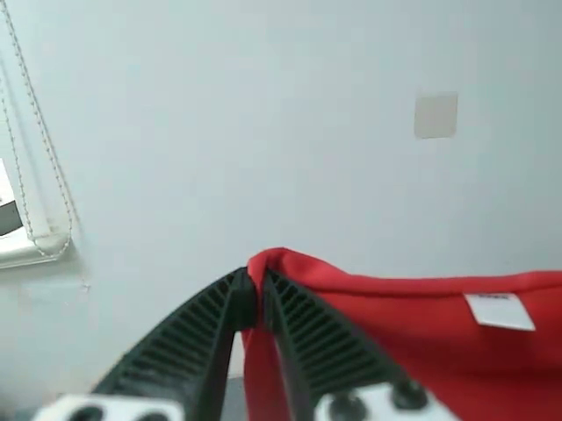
Prompt: For this image, determine the depth of point <226, 156>. Report lengths in centimeters. A rough figure will do. Tell me briefly.
Response: About 58 cm from the camera.

Prompt: Tell me how far into the scene point <500, 94> sits, measured from the camera. Report lengths in centimeters. A rough figure will do. Answer in a sentence.
Response: Its depth is about 55 cm.

Prompt: How far do you reckon the small square plate near <437, 116> is from point <71, 345> in centimeters? A rough figure will do. Tell me briefly.
Response: ~68 cm

Prompt: Tell me the distance from the viewpoint to the small square plate near <437, 116>. Report lengths in centimeters. A rough figure will do. Tell me briefly.
Response: About 56 cm.

Prompt: Depth of point <475, 242> from the viewer in centimeters? A rough figure will do. Tell me briefly.
Response: Looks like 59 cm.

Prompt: Point <286, 209> — depth in centimeters? A rough figure will do. Answer in a sentence.
Response: The camera is 60 cm from point <286, 209>.

